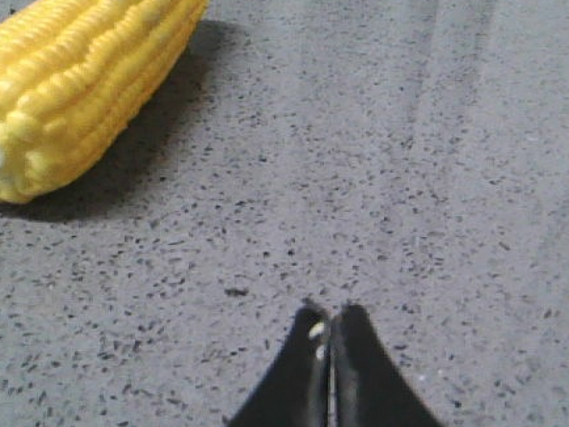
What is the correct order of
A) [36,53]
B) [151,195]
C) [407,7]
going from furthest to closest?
[407,7], [151,195], [36,53]

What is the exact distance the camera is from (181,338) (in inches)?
6.77

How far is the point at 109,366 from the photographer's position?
16.5 centimetres

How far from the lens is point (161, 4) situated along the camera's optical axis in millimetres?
242

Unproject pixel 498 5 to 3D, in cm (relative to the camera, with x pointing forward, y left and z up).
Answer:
(37.4, -12.9, 12.5)

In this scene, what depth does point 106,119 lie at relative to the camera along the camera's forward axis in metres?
0.202

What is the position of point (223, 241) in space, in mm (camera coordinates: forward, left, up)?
(201, 19, -9)

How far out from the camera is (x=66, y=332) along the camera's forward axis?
0.172 meters

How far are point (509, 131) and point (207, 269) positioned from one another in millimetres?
145

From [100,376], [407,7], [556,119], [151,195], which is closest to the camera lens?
[100,376]

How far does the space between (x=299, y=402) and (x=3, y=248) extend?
0.138 m

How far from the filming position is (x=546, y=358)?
17.2 cm

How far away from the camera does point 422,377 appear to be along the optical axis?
0.542 feet

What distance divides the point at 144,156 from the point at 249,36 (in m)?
0.113

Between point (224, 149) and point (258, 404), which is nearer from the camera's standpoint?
point (258, 404)

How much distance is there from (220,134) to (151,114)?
0.030m

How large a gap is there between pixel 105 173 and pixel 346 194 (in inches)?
3.25

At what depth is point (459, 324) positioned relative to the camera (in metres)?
0.179

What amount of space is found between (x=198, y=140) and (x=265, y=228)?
5.5 centimetres

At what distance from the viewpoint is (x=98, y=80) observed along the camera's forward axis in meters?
0.197

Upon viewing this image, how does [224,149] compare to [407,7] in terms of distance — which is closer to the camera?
[224,149]

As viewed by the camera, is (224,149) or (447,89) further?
(447,89)

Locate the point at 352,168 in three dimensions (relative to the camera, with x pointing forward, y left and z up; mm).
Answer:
(235, -25, 17)
